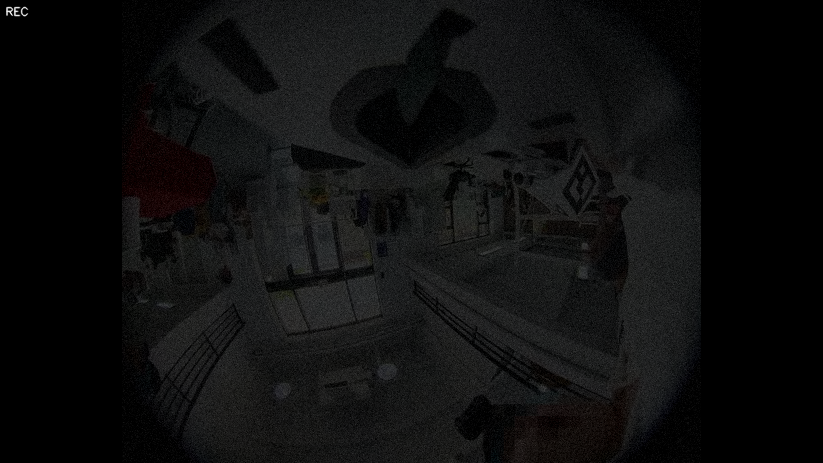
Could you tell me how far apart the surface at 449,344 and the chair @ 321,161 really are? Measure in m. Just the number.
4.73

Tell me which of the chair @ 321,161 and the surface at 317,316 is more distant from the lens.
surface at 317,316

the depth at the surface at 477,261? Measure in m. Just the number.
4.01

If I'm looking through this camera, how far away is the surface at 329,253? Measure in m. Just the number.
3.81

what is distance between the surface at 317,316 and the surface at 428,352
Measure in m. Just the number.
4.06

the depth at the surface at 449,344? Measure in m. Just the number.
3.29

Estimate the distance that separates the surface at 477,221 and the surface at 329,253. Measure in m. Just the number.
6.00

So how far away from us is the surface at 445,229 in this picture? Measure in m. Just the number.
4.68

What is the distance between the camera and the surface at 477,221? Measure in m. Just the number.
5.78

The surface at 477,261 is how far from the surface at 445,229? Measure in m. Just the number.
1.54

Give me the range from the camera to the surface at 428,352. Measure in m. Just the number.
4.03

